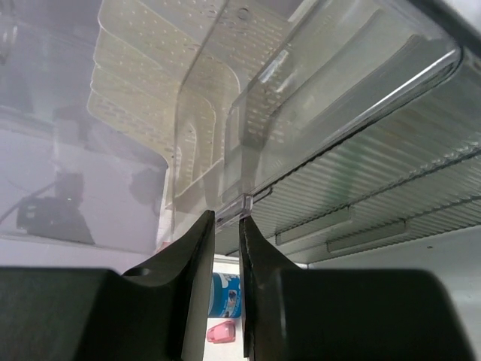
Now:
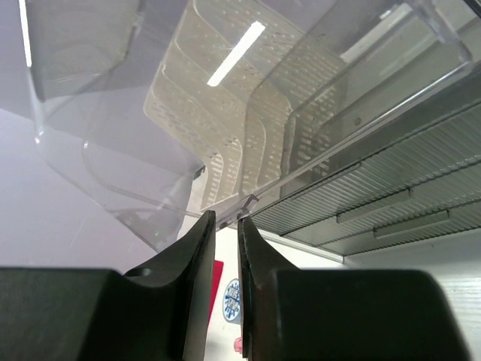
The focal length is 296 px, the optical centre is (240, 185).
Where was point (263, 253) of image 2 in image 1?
on the gripper
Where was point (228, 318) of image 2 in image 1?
hidden
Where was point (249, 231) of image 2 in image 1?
on the gripper
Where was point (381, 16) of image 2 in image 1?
out of view
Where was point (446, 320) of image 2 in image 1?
on the gripper
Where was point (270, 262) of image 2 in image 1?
on the gripper
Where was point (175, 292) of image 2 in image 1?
on the gripper
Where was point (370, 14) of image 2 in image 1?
out of view
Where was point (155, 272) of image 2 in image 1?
on the gripper
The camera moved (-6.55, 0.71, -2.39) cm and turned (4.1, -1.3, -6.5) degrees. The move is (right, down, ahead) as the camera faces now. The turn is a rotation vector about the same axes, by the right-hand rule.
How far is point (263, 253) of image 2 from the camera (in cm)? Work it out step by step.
Same point in image 1: it moves with the camera, so can't triangulate
Depth ≈ 9.1 cm
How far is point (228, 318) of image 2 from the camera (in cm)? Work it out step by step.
Same point in image 1: hidden, so can't triangulate
Depth ≈ 43.3 cm
